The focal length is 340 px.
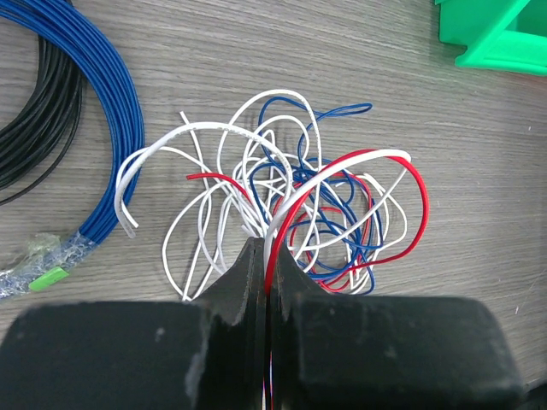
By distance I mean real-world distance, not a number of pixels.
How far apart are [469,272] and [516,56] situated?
18.8cm

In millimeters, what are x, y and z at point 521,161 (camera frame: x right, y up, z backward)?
(249, 45, -333)

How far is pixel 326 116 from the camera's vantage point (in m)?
0.23

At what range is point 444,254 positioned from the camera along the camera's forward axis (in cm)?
29.9

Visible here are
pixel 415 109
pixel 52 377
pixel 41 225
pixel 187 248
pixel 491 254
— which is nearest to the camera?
pixel 52 377

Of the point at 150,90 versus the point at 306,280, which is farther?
the point at 150,90

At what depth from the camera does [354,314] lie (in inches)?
1.31

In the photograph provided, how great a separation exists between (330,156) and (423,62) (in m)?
0.11

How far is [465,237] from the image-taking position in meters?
0.31

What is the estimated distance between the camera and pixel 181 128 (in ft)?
0.54

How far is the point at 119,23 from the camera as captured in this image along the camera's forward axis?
16.9 centimetres

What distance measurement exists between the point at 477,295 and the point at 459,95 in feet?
0.63

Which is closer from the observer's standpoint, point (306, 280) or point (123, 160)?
point (306, 280)

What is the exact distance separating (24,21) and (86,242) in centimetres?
10.0

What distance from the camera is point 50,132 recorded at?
0.16 m

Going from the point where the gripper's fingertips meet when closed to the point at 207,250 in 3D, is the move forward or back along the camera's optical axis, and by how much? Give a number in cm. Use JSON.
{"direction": "forward", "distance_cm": 5.0}

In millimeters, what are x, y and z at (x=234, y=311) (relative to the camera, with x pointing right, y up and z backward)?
(-8, -22, -71)

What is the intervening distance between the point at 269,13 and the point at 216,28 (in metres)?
0.04

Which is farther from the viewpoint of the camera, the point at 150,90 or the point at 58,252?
the point at 150,90

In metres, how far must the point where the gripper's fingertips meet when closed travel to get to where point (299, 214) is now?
0.08

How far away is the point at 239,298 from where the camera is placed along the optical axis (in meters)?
0.08

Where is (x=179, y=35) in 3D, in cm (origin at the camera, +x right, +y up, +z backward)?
(-5.2, 9.4, -18.3)

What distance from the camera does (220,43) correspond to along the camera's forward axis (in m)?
0.19

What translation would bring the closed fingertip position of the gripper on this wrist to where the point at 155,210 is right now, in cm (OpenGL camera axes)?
(-6.3, 1.6, -3.9)

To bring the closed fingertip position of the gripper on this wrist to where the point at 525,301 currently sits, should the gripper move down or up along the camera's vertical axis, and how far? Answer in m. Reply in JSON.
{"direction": "down", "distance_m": 0.086}

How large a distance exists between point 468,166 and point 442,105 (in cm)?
6.4

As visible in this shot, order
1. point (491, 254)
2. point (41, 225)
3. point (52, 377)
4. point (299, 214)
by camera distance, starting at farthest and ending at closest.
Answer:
1. point (491, 254)
2. point (299, 214)
3. point (41, 225)
4. point (52, 377)
